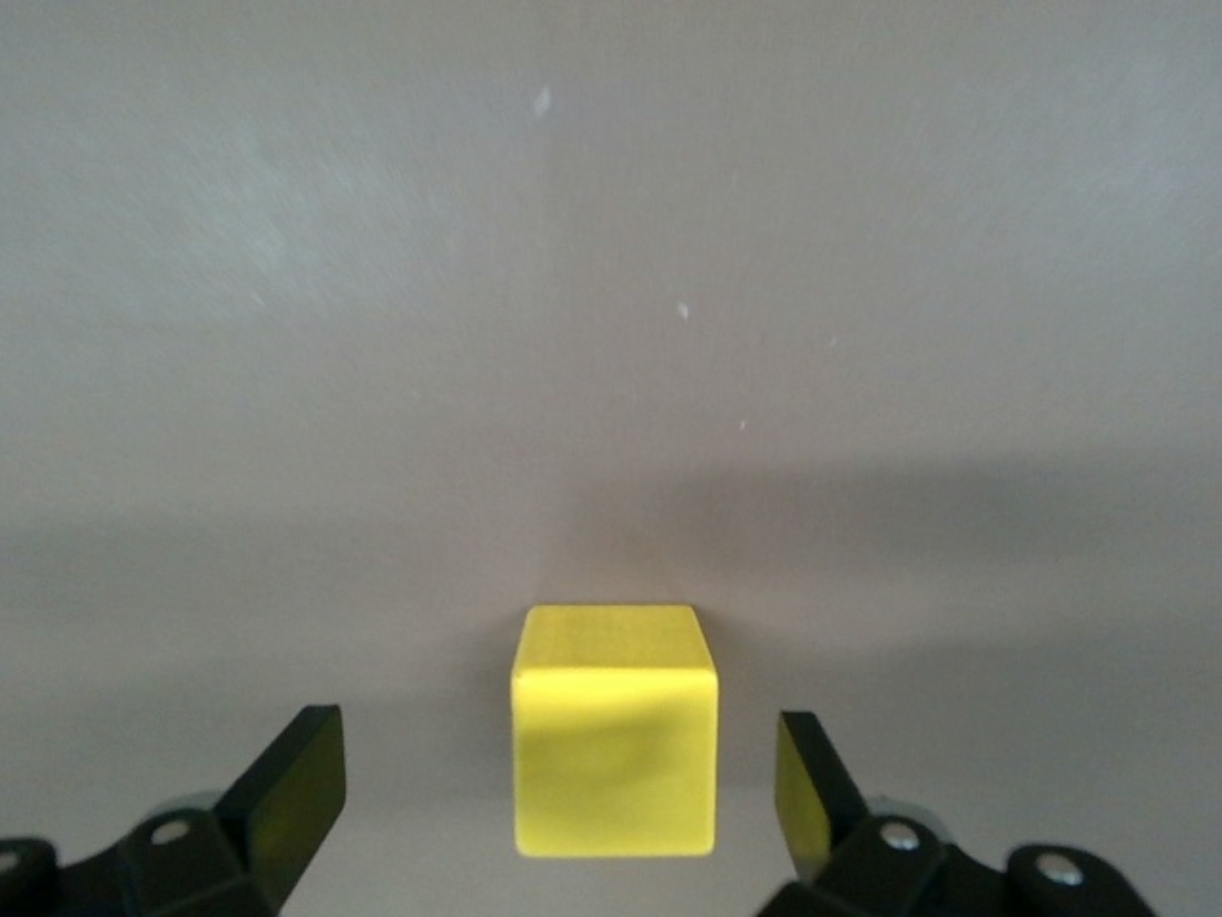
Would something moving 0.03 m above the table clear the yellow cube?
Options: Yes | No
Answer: No
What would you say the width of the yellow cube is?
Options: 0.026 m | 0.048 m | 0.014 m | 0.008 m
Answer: 0.048 m
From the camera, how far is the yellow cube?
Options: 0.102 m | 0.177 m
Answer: 0.177 m
